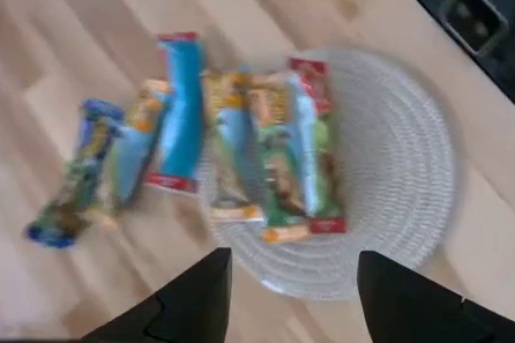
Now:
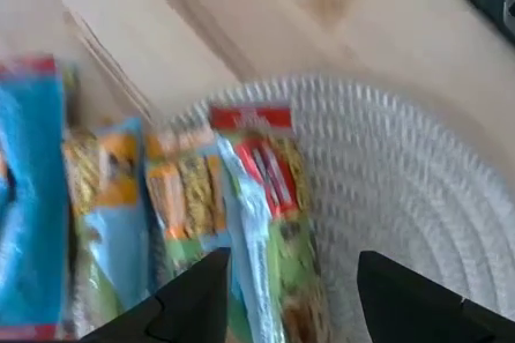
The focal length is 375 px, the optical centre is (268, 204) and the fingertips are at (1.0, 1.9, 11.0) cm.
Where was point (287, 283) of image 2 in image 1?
[321, 143]
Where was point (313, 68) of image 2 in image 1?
[339, 43]
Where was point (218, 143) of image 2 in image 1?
[290, 77]
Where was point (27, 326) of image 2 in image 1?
[174, 175]
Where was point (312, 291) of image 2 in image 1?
[334, 148]
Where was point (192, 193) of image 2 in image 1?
[273, 103]
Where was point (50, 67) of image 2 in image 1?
[194, 38]
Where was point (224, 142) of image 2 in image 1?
[293, 76]
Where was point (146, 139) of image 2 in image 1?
[248, 77]
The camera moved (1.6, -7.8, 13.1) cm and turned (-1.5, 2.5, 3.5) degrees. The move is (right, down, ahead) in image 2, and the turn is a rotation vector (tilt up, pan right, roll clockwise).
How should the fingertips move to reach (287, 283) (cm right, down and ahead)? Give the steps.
Same point in image 1: (321, 143)
Lens distortion: small
With the camera's turn undone = (321, 143) rotated by (1.5, -2.5, -3.5) degrees = (301, 131)
Disparity in y = 131 - 283 = -152 px
Pixels from centre = 131 - 204 = -73 px
Depth = (focal length * move down - pixels from centre * move ahead) / disparity = (375 * (-7.8) - (-73) * 13.1) / (-152) = (-2925 - (-956.3)) / (-152) = -1968.7 / (-152) = 13.0 cm
Right of the camera = (x - centre x) * depth / focal length = (287 - 268) * 13.0 / 375 = 0.7 cm
Down from the camera = (y - centre y) * depth / focal length = (283 - 204) * 13.0 / 375 = 2.7 cm
From the fingertips = (right, down, depth) - fingertips = (0.7, 2.7, 13.0) - (1.0, 1.9, 11.0) = (-0.3, 0.8, 2.0) cm
Would the fingertips close on that exact spot? no
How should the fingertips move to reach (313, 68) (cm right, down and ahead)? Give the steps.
Same point in image 1: (339, 43)
Lens distortion: small
With the camera's turn undone = (339, 43) rotated by (1.5, -2.5, -3.5) degrees = (313, 29)
Disparity in y = 29 - 68 = -39 px
Pixels from centre = 29 - 204 = -175 px
Depth = (focal length * move down - pixels from centre * move ahead) / disparity = (375 * (-7.8) - (-175) * 13.1) / (-39) = (-2925 - (-2292.5)) / (-39) = -632.5 / (-39) = 16.2 cm
Right of the camera = (x - centre x) * depth / focal length = (313 - 268) * 16.2 / 375 = 1.9 cm
Down from the camera = (y - centre y) * depth / focal length = (68 - 204) * 16.2 / 375 = -5.9 cm
From the fingertips = (right, down, depth) - fingertips = (1.9, -5.9, 16.2) - (1.0, 1.9, 11.0) = (0.9, -7.8, 5.2) cm
Would the fingertips close on that exact spot? no
